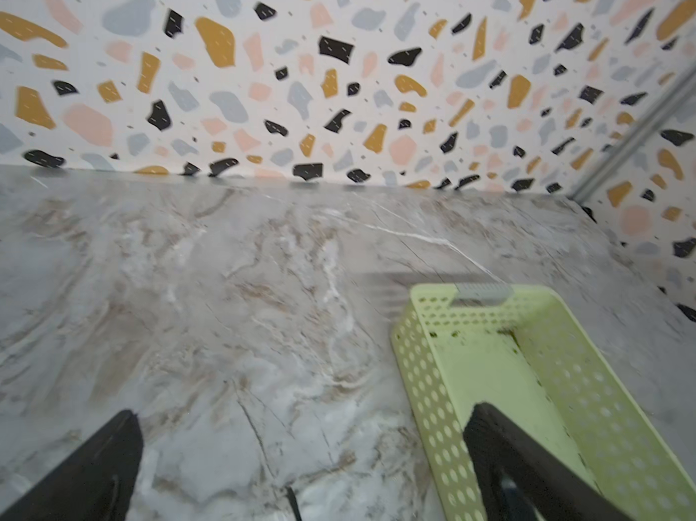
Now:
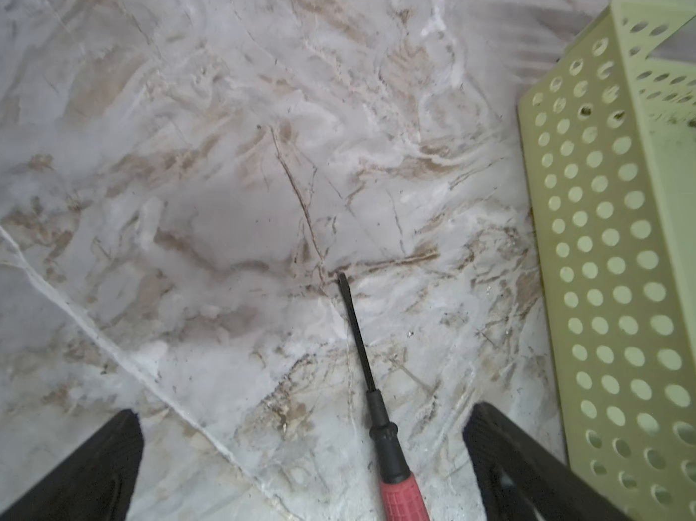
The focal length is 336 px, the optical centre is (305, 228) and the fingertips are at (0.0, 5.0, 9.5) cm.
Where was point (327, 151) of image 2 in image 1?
[271, 392]
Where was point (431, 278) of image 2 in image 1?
[353, 479]
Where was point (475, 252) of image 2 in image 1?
[381, 451]
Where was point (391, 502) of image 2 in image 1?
out of view
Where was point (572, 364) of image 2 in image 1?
[452, 511]
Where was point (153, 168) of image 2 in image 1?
[152, 426]
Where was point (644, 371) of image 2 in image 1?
[476, 502]
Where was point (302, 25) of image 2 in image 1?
[249, 306]
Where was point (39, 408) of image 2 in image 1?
out of view
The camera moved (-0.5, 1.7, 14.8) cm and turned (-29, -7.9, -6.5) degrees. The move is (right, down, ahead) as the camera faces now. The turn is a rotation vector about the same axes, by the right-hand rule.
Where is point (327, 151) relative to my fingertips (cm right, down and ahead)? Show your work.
In image 1: (271, 392)
Lens distortion: small, but non-square pixels can throw off triangulation
Estimated depth: about 22.6 cm
Right of the camera: about 1.5 cm
Down from the camera: about -4.8 cm
Offset = (right, down, depth) - fingertips = (1.5, -4.8, 22.6) - (0.0, 5.0, 9.5) = (1.5, -9.8, 13.1) cm
Would the fingertips close on that exact spot? no
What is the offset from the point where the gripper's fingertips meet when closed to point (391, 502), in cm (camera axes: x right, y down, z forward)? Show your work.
In image 1: out of view, so can't triangulate
Estimated depth: about 17.3 cm
Right of the camera: about 4.5 cm
Down from the camera: about 13.3 cm
Offset = (right, down, depth) - fingertips = (4.5, 13.3, 17.3) - (0.0, 5.0, 9.5) = (4.5, 8.3, 7.8) cm
Would the fingertips close on that exact spot? no
